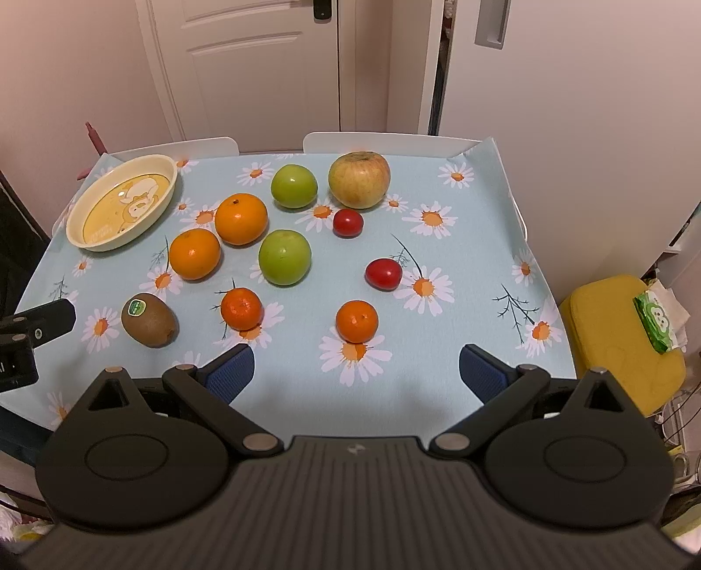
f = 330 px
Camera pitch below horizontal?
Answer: Around 56 degrees.
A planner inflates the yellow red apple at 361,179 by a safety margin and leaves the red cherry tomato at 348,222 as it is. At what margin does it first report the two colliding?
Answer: Around 1.2 centimeters.
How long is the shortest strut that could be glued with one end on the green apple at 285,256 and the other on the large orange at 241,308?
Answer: Around 2.3 centimeters.
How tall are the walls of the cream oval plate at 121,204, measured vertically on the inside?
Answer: Around 3.0 centimeters.
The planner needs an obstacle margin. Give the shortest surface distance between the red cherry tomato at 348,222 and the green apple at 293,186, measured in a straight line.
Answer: Around 4.3 centimeters.
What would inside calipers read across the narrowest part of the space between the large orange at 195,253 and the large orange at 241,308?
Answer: Around 4.8 centimeters.
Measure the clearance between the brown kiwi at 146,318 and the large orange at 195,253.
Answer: Around 3.8 centimeters.
